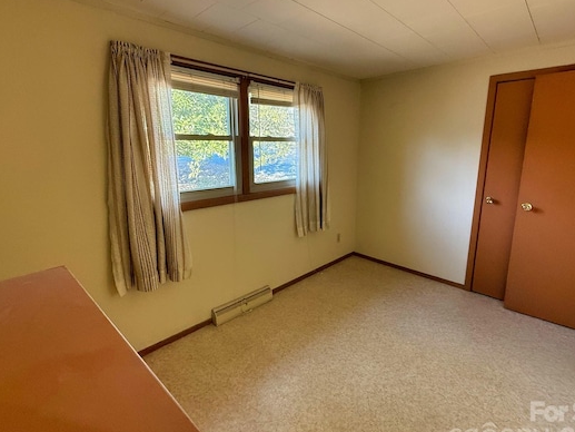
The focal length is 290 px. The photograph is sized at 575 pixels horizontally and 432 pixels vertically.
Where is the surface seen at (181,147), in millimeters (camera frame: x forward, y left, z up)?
(2125, 771, 505)

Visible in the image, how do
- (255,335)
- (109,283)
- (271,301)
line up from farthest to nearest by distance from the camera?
(271,301) → (255,335) → (109,283)

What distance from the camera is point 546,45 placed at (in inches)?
89.2

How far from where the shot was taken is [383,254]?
3.70m

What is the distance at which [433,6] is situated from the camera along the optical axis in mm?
1613

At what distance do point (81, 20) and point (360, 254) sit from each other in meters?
3.55

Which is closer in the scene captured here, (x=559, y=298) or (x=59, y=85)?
(x=59, y=85)

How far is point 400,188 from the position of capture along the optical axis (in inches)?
133

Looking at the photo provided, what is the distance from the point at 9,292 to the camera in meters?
0.97

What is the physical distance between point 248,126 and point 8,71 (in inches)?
57.8

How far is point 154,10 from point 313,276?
109 inches

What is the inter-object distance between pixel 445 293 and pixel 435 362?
112cm

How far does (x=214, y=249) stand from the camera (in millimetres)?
2397

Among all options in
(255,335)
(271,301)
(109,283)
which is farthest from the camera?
(271,301)

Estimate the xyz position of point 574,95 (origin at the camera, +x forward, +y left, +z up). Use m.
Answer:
(2.14, -2.15, 0.91)

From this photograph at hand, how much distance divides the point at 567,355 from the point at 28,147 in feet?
11.9

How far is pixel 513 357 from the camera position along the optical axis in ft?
6.81

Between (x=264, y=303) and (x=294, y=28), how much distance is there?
2273mm

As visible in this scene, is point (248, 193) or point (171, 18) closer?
point (171, 18)

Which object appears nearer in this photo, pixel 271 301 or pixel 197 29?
pixel 197 29

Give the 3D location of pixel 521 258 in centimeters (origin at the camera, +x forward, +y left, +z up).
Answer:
(254, -201, -36)

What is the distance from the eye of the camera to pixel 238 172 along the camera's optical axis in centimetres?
246

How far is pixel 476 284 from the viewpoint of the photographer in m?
2.95
